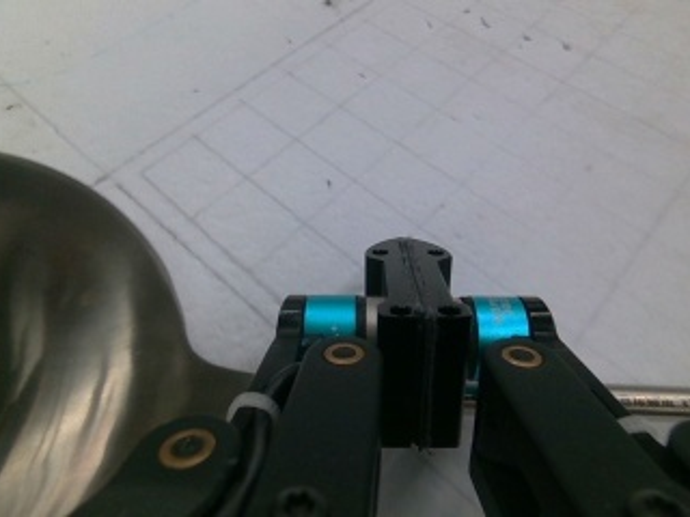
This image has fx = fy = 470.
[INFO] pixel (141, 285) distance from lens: 3.8 inches.
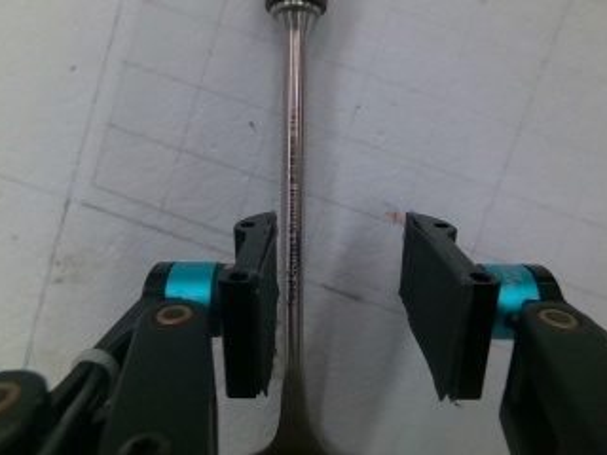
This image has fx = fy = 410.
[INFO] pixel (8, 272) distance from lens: 5.2 inches.
